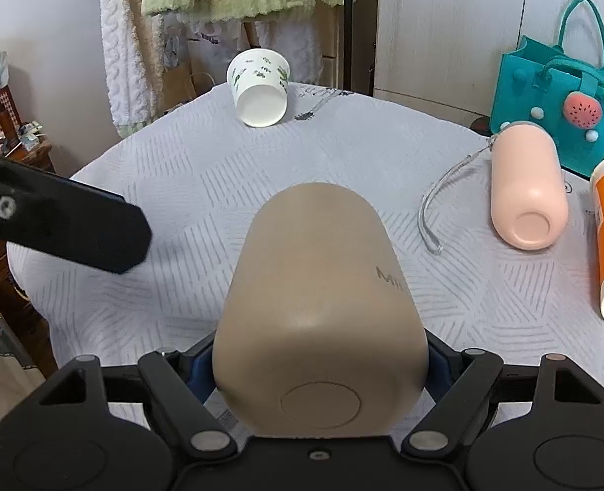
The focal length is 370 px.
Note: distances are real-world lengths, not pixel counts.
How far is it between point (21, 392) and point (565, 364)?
36.00 inches

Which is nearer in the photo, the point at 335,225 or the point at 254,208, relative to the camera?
the point at 335,225

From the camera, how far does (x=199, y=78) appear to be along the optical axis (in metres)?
1.35

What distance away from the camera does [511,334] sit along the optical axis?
0.19 metres

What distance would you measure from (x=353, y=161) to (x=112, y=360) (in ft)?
0.81

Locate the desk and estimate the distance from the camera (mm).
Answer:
[176,185], 305 mm

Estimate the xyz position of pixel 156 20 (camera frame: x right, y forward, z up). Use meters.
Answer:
(-0.376, 0.762, 0.572)

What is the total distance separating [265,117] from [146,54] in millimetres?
672

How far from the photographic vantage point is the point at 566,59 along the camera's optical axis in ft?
1.30

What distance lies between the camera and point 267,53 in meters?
0.38

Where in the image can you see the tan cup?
(320, 304)

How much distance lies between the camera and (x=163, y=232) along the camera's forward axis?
262 millimetres

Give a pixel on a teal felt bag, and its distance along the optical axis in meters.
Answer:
(568, 106), 0.499 meters

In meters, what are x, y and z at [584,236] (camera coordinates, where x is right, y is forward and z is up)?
(0.240, 0.247, 0.009)

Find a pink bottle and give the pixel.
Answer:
(528, 190)

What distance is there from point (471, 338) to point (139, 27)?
0.96 metres

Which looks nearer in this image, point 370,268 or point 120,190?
point 370,268

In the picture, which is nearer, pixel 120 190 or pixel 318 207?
pixel 318 207

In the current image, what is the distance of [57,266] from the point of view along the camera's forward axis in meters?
0.24

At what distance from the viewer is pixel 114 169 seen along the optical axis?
1.084 feet

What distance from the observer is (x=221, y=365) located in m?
0.10
